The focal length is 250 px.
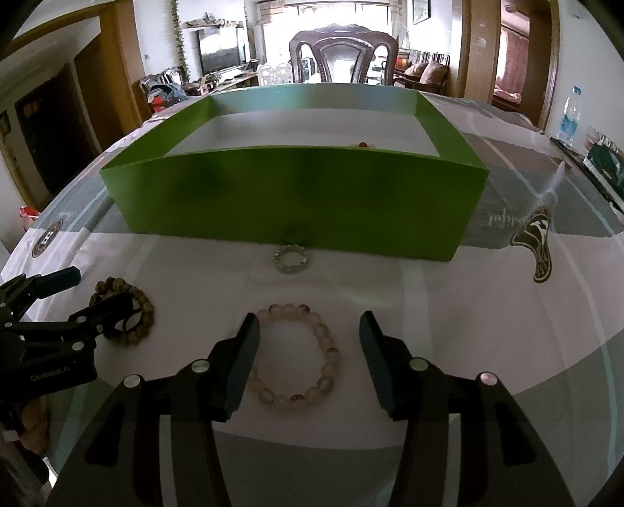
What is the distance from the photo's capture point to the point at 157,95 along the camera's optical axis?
2.049 metres

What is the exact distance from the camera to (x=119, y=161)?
0.158 metres

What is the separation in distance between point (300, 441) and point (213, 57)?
194.86 inches

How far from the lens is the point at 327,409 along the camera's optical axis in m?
0.098

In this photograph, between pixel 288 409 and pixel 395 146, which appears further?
pixel 395 146

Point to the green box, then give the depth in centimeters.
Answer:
(298, 199), 13.5 centimeters

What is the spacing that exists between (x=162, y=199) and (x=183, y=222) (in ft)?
0.080

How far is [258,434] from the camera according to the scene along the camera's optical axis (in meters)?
0.090

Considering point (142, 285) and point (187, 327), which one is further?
point (142, 285)

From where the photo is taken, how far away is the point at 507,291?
130mm

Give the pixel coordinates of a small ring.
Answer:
(291, 258)

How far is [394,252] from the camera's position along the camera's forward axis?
152 mm

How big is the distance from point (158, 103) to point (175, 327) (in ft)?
10.500

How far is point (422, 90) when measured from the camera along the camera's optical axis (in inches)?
75.54

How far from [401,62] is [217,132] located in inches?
171.91

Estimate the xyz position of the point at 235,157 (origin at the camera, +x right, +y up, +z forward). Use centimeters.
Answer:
(-4.0, 5.0, 11.9)

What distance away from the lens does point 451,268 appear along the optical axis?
147 mm

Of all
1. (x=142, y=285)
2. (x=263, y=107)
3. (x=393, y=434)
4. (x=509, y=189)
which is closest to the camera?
(x=393, y=434)

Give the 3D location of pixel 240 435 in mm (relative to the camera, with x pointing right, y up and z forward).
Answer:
(-34, -86, 90)

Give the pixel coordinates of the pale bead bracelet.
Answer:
(300, 356)
